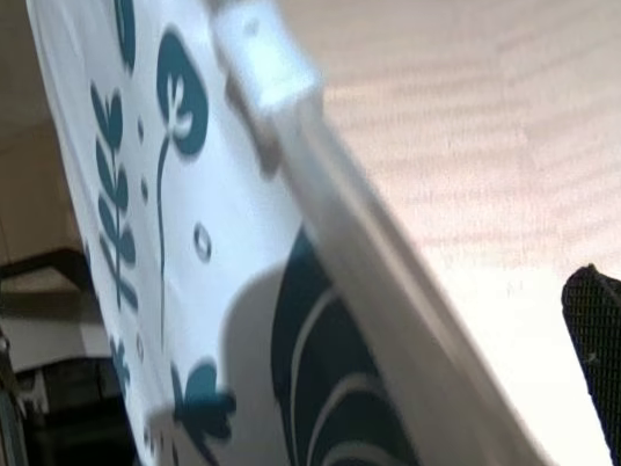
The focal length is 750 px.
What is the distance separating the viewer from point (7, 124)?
118.4 centimetres

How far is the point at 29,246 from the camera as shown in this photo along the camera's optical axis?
1115 mm

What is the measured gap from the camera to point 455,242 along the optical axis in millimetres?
289

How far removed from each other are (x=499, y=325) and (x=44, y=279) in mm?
713

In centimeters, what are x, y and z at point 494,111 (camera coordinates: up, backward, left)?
(4.6, -30.3, -6.9)

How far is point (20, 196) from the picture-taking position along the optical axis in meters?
1.142

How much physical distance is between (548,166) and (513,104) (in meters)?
0.028

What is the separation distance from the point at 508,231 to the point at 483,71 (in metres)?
0.065

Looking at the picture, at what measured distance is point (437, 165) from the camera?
0.298 meters

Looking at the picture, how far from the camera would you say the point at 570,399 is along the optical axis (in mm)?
271

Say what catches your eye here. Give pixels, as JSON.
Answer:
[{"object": "white slider", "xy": [265, 57]}]

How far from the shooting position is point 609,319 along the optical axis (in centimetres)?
10.6

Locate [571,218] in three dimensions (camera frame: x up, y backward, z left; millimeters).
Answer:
(5, -289, -94)

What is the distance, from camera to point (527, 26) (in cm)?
31.2
